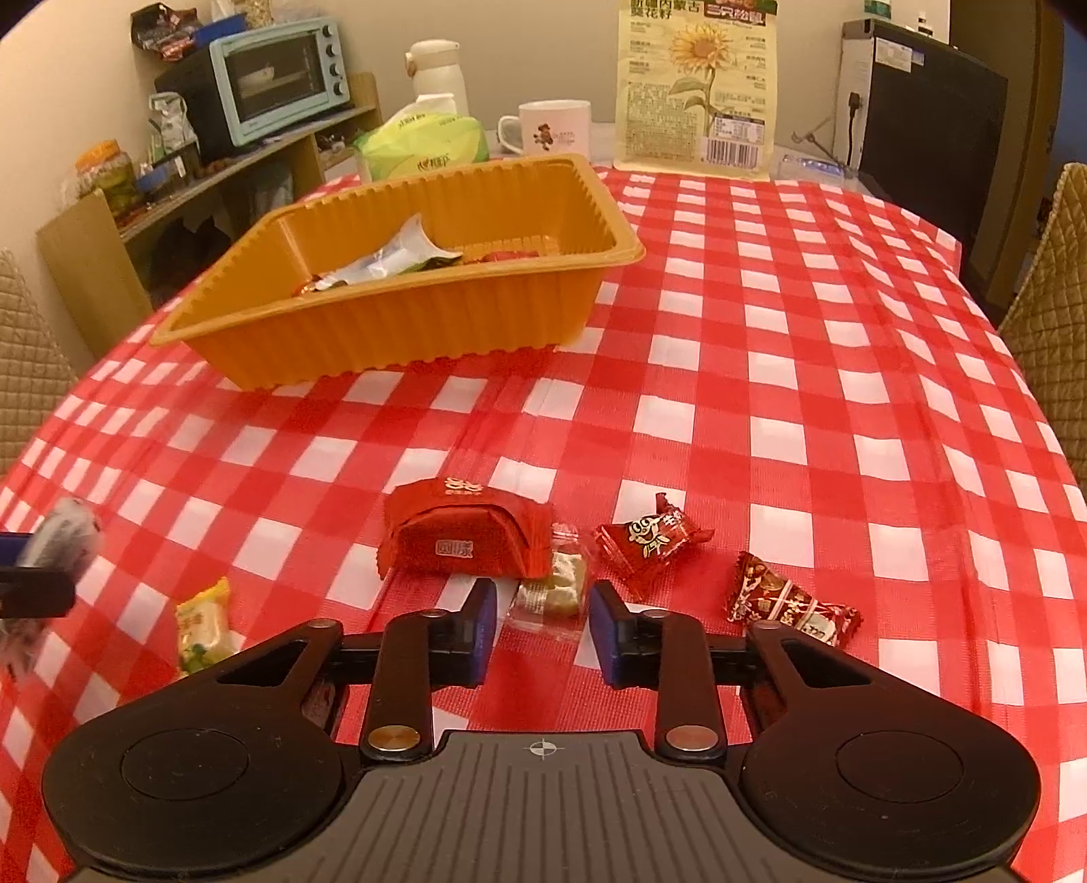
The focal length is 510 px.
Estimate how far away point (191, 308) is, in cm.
24.8
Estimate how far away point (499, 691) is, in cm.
15.7
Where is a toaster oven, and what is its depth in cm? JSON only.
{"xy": [278, 78], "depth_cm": 87.0}
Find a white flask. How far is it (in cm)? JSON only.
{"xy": [438, 74], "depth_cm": 48.6}
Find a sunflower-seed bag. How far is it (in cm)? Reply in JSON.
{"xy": [696, 89], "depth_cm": 44.8}
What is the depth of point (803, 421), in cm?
23.0
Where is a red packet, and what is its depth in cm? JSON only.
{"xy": [466, 536], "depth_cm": 17.5}
